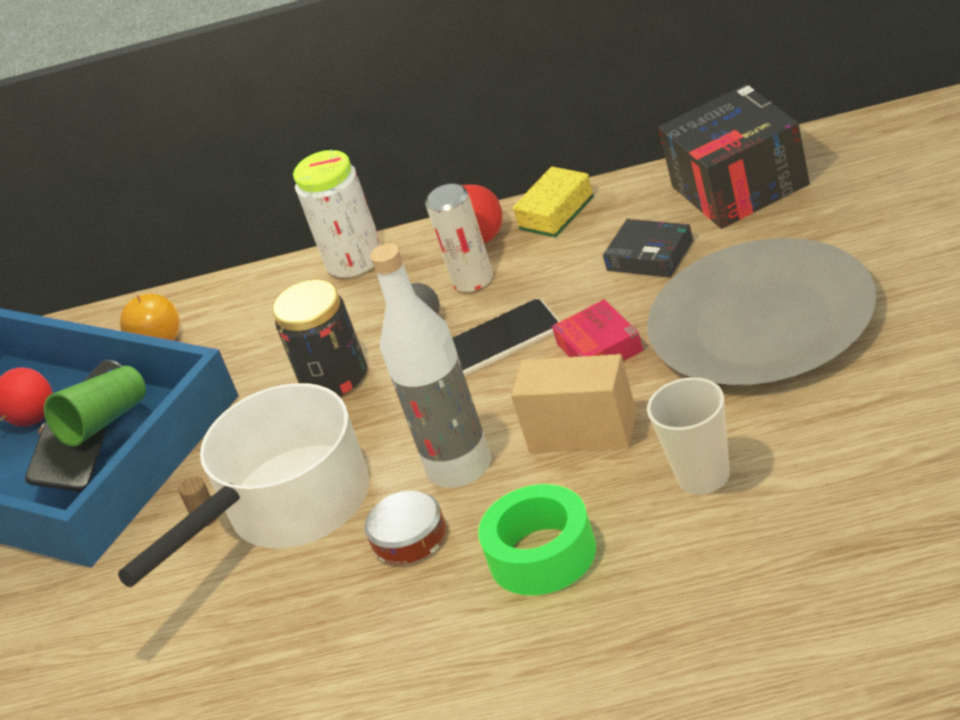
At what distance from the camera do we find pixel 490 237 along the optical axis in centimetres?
256.4

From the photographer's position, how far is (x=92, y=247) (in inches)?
116.85

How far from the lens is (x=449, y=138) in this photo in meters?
2.90

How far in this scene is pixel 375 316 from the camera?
8.295 feet

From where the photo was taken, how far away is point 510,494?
2.14 metres

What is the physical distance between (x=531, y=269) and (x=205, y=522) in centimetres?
58.4

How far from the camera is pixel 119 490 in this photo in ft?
7.59

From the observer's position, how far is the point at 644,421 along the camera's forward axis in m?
2.25

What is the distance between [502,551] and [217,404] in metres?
0.52

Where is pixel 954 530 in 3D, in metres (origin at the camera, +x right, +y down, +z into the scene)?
(0.470, 0.169, 2.006)

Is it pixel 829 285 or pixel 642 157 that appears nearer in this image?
pixel 829 285

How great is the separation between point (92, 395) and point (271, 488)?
31.6cm

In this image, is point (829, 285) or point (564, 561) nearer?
point (564, 561)

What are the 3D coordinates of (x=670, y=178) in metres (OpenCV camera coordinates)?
(0.242, -0.230, 2.570)

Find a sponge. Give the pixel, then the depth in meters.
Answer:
(553, 202), 2.555 meters

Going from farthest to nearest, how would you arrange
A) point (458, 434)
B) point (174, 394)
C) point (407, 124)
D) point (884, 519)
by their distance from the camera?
1. point (407, 124)
2. point (174, 394)
3. point (458, 434)
4. point (884, 519)

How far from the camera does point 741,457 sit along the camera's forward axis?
2.16m

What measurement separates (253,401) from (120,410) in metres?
0.20
